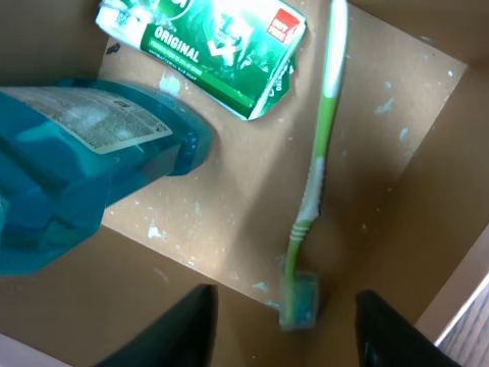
If a waterline drawn on the image rose steadily from its bottom edge, which of the green packet @ <225, 41> or the Listerine bottle @ <66, 144> would it reach last? Answer: The green packet
With the camera turning leftward, would whatever is at the centre of the current view leave the shot earlier or later than the Listerine bottle @ <66, 144>? Answer: Earlier
If the Listerine bottle @ <66, 144> were moved slightly rightward in the frame, would it get farther from the green packet @ <225, 41> in the image? Answer: No
Which of the Listerine bottle @ <66, 144> or the green packet @ <225, 41> has the larger y coordinate if y increases downward in the image? Answer: The Listerine bottle
